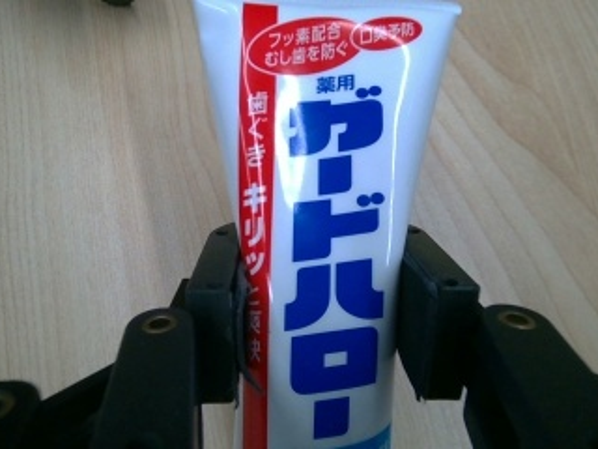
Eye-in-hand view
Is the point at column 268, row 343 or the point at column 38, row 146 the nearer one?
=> It's the point at column 268, row 343.
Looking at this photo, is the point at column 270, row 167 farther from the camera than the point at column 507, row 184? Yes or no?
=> No.
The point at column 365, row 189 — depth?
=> Roughly 2.9 in.
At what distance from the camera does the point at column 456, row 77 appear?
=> 6.9 in or so.
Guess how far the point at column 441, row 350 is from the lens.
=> The depth is 3.0 in.
